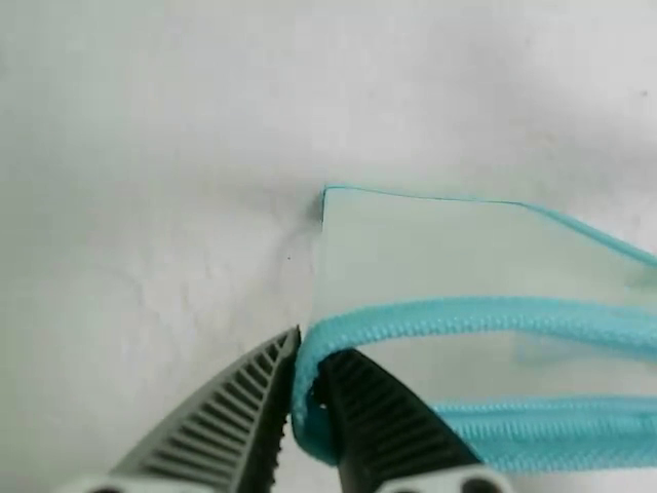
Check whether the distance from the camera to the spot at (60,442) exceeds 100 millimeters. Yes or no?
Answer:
Yes.
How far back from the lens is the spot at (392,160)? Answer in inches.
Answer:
10.4
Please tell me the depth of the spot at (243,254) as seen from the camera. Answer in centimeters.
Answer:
26.8
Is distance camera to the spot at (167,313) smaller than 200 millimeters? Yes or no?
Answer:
No.
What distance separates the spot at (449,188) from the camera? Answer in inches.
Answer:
10.5
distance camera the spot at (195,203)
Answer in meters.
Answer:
0.262
